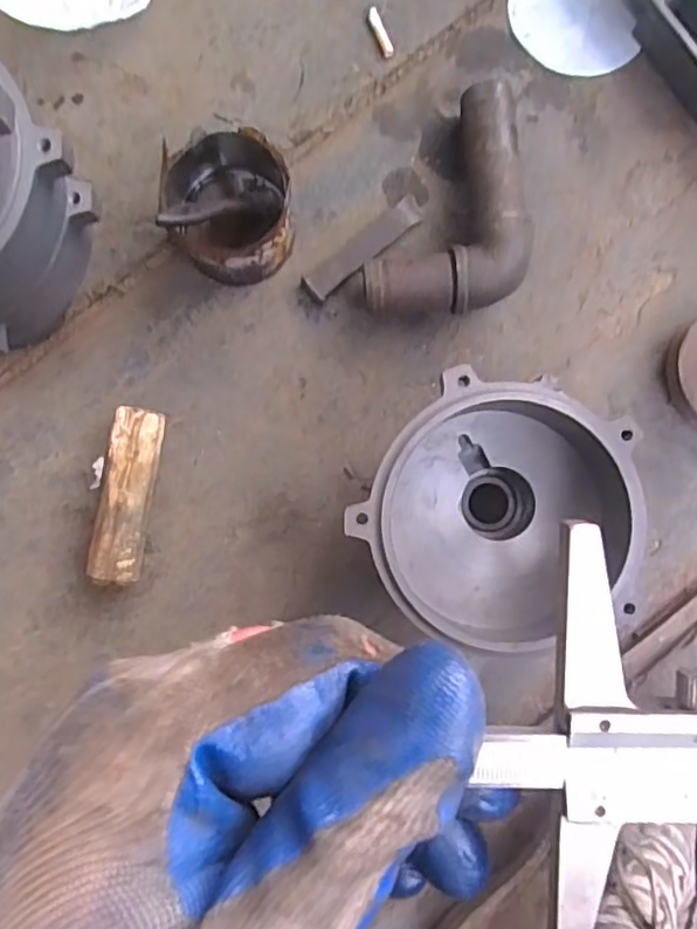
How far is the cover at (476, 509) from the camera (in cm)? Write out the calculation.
Edges: (342, 519), (647, 519)
Physical size ~ 24.3 cm
Size in pixels = 647 - 342 = 305 px
Focal length ~ 650 px
Distance = focal length * physical size / size in pixels = 650 * 24.3 / 305 = 51.8 cm
